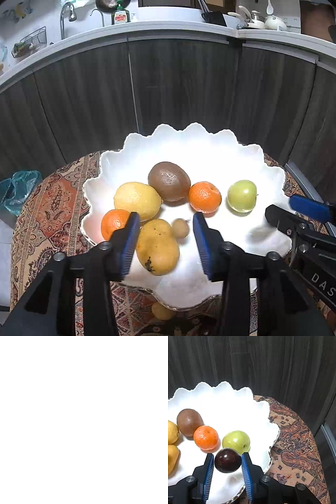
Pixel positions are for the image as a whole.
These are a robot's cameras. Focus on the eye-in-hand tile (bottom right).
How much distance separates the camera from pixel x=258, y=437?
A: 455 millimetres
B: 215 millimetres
B
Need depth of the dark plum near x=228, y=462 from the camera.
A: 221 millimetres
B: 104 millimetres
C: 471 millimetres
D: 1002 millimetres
B
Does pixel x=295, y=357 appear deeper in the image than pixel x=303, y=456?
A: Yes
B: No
A
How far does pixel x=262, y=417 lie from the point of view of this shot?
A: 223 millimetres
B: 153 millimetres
A
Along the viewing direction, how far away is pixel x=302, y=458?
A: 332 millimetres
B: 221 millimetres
B
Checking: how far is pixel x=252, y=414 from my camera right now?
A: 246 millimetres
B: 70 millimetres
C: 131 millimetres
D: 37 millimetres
A
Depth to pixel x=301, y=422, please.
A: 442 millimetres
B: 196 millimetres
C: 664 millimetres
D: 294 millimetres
D
